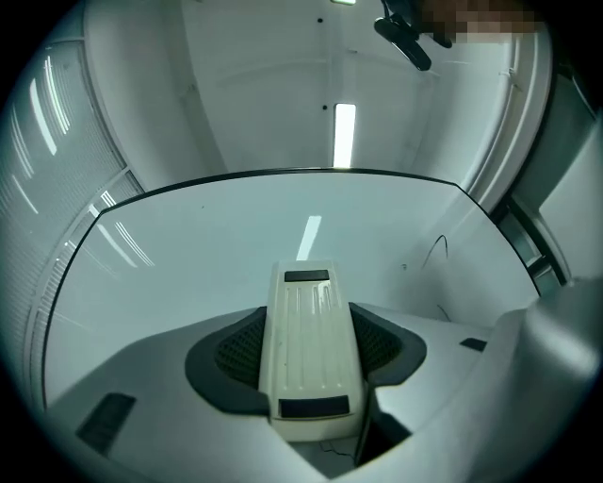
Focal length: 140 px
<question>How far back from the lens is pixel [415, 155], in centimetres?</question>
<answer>166.8 centimetres</answer>
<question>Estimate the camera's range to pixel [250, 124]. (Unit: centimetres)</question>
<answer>124.3 centimetres</answer>
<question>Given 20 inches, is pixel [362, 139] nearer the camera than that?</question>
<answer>no</answer>
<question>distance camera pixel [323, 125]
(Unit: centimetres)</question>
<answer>137.7 centimetres</answer>
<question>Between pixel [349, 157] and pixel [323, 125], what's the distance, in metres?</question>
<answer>0.507 metres</answer>
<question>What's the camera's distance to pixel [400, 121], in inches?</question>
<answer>51.5 inches</answer>
